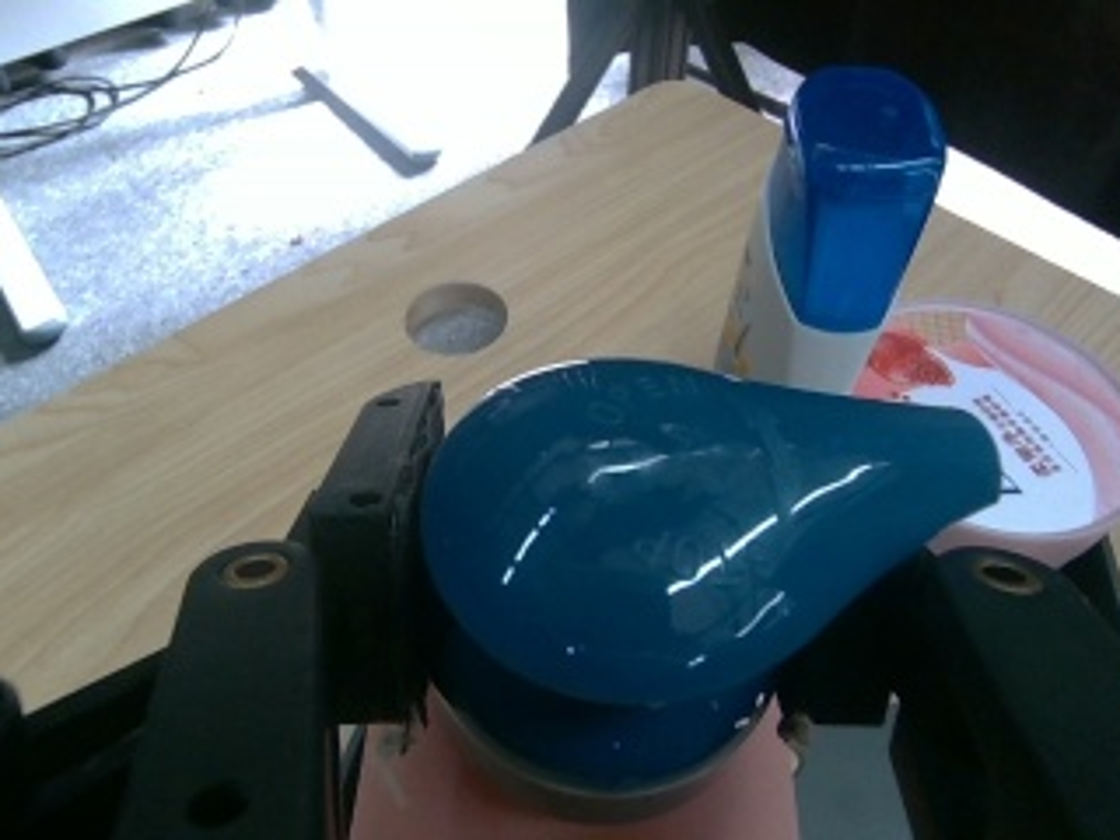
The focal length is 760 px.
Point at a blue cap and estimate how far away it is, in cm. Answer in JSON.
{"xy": [862, 152], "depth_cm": 16.0}
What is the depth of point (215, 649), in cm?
6.2
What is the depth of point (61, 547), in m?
0.301
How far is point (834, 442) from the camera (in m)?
0.077
